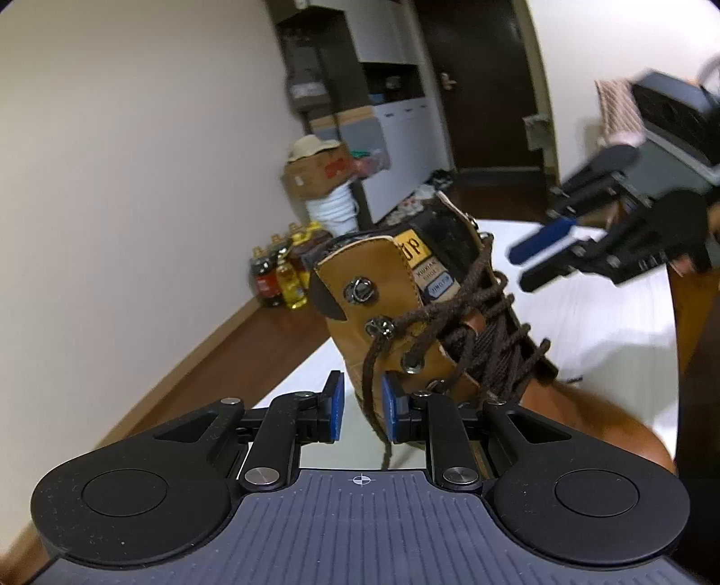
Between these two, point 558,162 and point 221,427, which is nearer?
point 221,427

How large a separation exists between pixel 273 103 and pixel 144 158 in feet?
3.04

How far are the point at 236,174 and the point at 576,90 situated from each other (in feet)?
6.29

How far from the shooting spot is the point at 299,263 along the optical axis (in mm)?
1838

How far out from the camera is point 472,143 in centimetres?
293.6

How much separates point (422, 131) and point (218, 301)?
2219 millimetres

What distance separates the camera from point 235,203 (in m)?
1.76

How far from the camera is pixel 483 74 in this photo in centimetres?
245.1

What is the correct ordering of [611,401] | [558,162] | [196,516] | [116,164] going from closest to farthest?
1. [196,516]
2. [611,401]
3. [116,164]
4. [558,162]

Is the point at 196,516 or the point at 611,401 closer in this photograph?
the point at 196,516

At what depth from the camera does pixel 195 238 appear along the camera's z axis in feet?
5.25

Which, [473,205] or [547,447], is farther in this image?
[473,205]

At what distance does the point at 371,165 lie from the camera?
2230 mm

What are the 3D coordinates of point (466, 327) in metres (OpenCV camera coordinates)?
(0.051, 0.016, 0.154)

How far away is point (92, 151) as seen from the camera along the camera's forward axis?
1.05 m

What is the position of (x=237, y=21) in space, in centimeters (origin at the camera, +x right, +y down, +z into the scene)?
(-75.1, -168.1, 146.3)

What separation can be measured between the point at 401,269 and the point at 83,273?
158.0cm

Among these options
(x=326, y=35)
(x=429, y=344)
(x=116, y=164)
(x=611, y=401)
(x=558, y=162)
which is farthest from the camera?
(x=326, y=35)

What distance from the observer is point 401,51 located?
233.8 centimetres

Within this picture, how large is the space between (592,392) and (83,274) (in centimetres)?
168.9

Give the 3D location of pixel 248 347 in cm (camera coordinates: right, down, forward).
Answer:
(-58.2, 27.6, 168.1)

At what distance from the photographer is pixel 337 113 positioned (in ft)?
7.36

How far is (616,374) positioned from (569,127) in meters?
1.74
